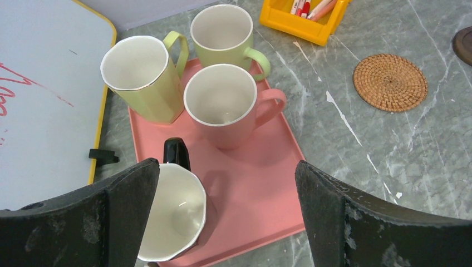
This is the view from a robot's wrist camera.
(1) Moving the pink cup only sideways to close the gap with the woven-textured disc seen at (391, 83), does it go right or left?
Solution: right
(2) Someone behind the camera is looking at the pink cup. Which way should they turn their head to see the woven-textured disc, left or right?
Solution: right
